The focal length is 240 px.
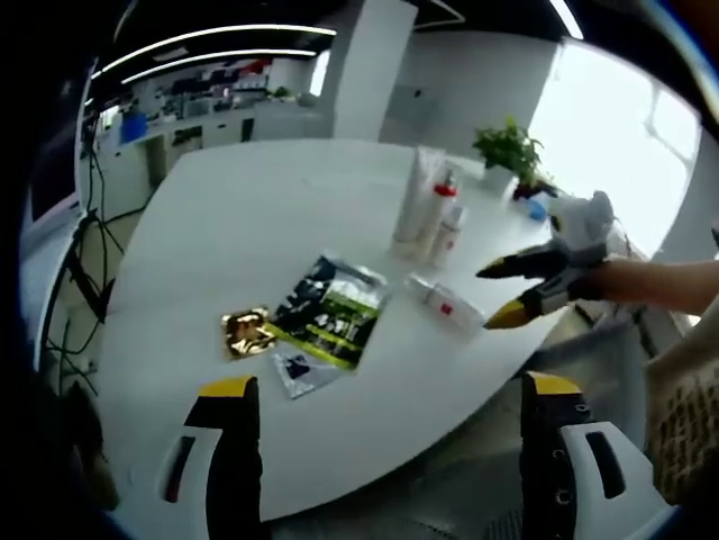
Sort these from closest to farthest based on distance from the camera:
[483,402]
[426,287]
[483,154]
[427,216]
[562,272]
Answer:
[562,272] → [483,402] → [426,287] → [427,216] → [483,154]

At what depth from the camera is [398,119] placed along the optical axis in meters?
2.871

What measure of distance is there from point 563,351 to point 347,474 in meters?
0.326

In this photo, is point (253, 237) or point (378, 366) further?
point (253, 237)

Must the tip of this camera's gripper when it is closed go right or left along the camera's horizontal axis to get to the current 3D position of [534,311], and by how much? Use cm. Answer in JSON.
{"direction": "right", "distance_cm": 15.4}

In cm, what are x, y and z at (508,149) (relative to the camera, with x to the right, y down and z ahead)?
(55.9, -57.2, 85.1)

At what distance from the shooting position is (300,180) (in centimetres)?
55.9

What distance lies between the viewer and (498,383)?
257 millimetres

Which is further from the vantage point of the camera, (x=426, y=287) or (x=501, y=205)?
(x=501, y=205)

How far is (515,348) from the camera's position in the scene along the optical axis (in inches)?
12.08

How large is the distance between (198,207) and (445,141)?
2.909 metres

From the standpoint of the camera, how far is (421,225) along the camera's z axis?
0.386 meters

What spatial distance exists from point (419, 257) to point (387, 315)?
15.1cm

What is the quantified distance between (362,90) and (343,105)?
293 millimetres

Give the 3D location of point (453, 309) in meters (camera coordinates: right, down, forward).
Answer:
(0.094, 0.044, 0.310)

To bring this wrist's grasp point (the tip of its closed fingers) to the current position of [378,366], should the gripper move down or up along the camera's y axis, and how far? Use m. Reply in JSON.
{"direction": "down", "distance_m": 0.046}

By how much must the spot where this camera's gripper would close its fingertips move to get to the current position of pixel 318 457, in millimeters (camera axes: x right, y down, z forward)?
(-55, 109, 37)

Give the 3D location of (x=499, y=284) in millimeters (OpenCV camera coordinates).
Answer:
(221, 14, 418)

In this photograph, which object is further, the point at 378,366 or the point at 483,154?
the point at 483,154

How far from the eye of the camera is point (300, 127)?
997 mm

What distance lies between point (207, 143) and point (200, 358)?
2.230 m

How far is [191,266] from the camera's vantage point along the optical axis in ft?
0.901

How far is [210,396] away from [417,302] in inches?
11.50

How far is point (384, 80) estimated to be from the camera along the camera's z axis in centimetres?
212.7

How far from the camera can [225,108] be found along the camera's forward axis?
2753mm

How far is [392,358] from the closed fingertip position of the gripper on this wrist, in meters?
0.141

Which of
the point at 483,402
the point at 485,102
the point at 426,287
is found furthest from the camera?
the point at 485,102
